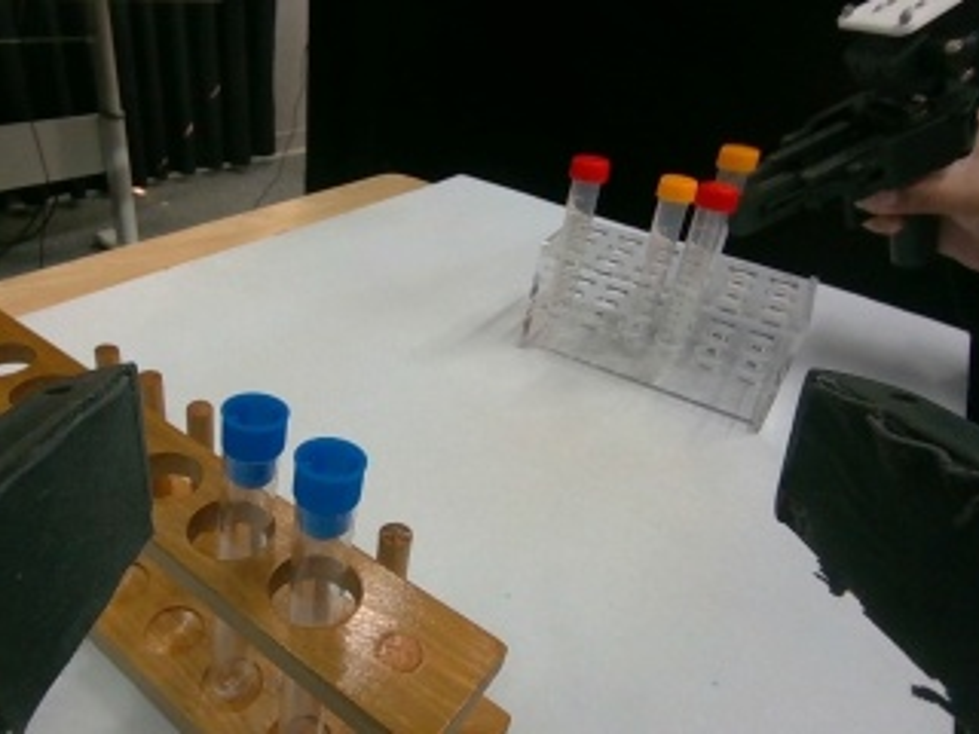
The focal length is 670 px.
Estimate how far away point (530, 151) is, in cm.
131.3
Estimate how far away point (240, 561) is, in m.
0.169
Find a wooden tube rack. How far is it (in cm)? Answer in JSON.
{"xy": [399, 668], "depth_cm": 14.7}
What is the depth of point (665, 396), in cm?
41.4
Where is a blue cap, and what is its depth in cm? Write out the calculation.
Position in the image: (331, 460)
Edge pixels: (330, 438), (330, 536)
Apparent size = 536 - 438 = 98 px
Real size ≈ 2.2 cm
Depth = focal length × real size / apparent size = 670 × 2.2 / 98 = 15.0 cm
